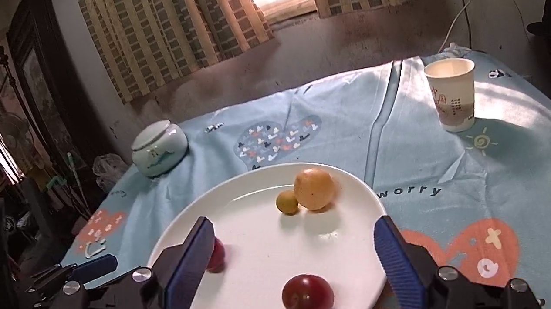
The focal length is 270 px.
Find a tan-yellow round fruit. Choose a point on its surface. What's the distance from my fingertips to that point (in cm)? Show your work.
Where the fingertips would meet: at (298, 225), depth ≈ 12.9 cm
Tan-yellow round fruit: at (315, 188), depth ≈ 28.8 cm
Forward = object depth − fingertip depth = 28.8 − 12.9 = 15.9 cm
Right of the fingertips ≈ 2.0 cm
Down from the fingertips ≈ 0.4 cm
Straight-line distance = √(forward² + right² + down²) = √(15.9² + 2.0² + 0.4²) = 16.0 cm
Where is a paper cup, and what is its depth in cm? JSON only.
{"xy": [455, 101], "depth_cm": 28.7}
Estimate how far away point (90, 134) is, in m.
1.310
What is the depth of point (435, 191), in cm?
25.1
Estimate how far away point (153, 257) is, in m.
0.258
